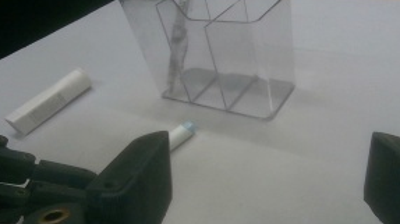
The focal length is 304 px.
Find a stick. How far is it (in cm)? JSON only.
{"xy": [49, 100], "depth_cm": 31.5}
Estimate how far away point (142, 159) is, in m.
0.079
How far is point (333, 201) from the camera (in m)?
0.190
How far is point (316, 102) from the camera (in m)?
0.265
